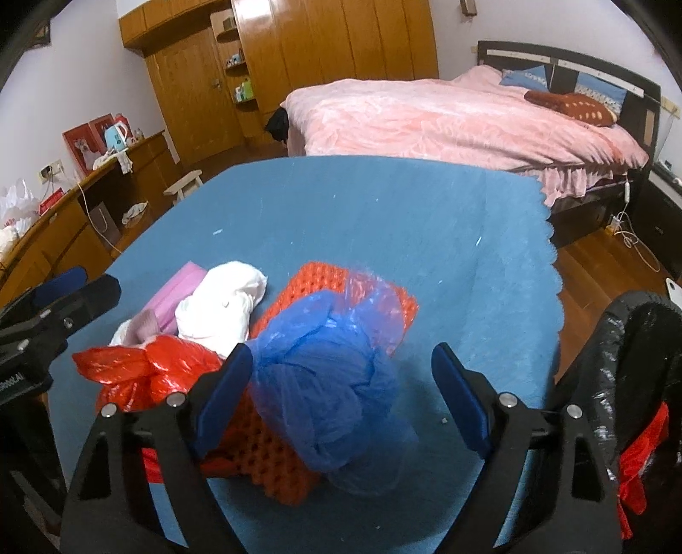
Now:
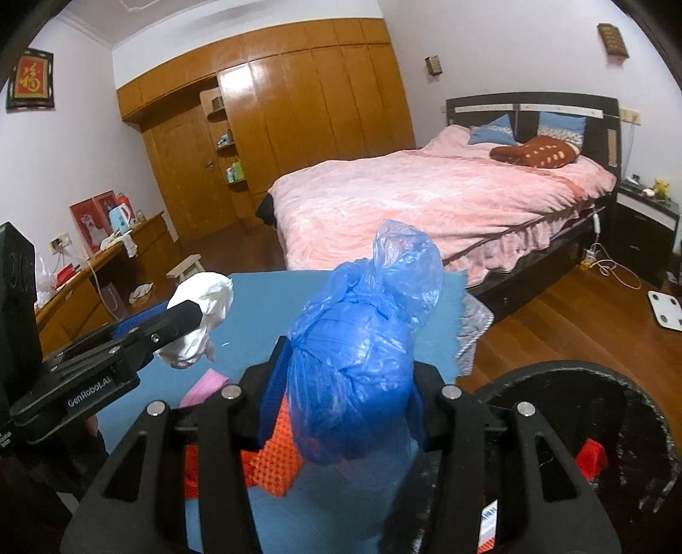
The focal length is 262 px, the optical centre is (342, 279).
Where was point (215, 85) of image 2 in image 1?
[228, 7]
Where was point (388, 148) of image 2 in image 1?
[412, 79]
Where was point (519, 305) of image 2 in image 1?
hidden
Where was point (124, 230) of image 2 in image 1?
[120, 148]
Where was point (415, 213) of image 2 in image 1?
[459, 119]
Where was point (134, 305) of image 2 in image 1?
[127, 226]
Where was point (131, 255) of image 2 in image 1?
[125, 171]
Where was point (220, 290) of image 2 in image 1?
moved
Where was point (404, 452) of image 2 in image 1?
on the gripper
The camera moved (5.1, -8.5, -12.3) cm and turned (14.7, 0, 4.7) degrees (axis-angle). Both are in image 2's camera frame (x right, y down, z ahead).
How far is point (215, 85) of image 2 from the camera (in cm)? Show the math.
Same point in image 1: (228, 7)
Lens distortion: too large to triangulate
Depth by eye ~ 239.1 cm
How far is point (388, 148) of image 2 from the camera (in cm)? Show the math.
Same point in image 1: (412, 79)
Lens distortion: too large to triangulate
Depth by eye ~ 316.2 cm
